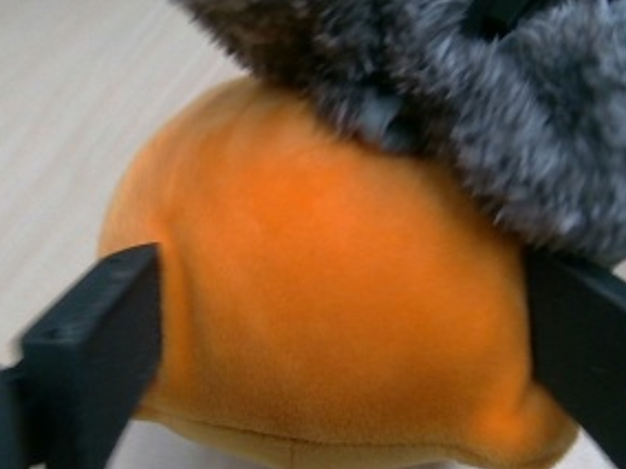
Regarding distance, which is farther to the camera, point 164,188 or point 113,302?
point 164,188

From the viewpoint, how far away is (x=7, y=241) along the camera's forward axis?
0.799 feet

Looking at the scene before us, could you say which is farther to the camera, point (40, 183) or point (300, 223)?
point (40, 183)

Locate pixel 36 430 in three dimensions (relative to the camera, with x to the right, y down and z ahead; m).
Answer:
(-0.037, 0.026, 0.062)

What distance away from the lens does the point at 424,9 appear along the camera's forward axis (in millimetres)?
81

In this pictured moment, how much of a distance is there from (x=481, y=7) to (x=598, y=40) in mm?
20

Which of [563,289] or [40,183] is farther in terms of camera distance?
[40,183]

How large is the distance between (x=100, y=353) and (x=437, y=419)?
57 mm

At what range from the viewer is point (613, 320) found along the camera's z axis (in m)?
0.068

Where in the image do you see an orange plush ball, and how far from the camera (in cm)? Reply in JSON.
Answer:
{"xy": [327, 307], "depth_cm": 7.8}

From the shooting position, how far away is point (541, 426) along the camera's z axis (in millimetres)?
84

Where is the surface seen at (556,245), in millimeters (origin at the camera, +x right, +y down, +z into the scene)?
(40, 2, 79)

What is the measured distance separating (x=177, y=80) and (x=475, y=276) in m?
0.310

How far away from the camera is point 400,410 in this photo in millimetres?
82

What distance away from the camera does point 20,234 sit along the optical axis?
0.246m

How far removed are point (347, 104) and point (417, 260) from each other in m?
0.028

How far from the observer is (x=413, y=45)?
3.22 inches

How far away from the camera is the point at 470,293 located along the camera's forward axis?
80 mm
